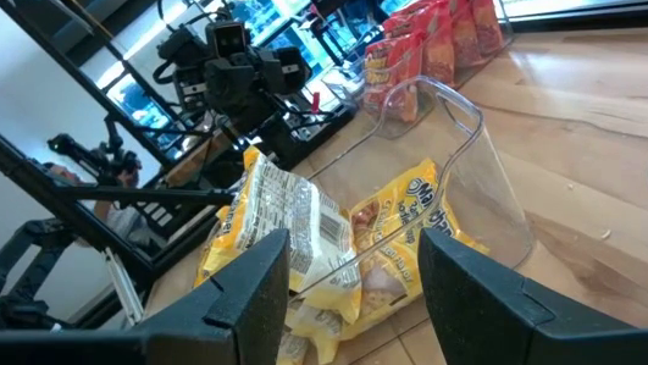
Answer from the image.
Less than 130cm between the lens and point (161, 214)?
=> Yes.
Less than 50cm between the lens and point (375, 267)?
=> Yes.
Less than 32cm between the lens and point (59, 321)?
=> No.
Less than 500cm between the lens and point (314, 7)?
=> Yes.
